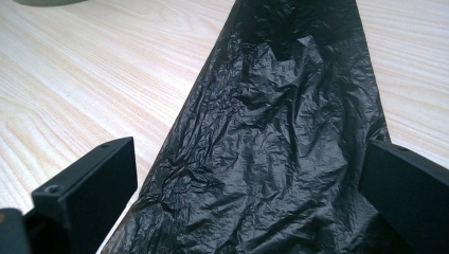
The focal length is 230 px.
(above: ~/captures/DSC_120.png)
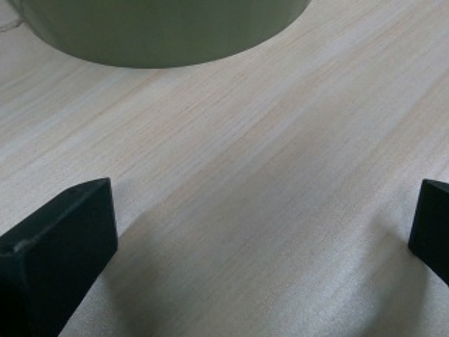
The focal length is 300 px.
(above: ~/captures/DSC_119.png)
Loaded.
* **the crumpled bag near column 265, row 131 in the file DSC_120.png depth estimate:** 15 centimeters
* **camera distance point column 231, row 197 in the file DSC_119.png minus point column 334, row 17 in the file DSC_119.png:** -4 centimeters
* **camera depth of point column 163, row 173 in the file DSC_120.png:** 13 centimeters
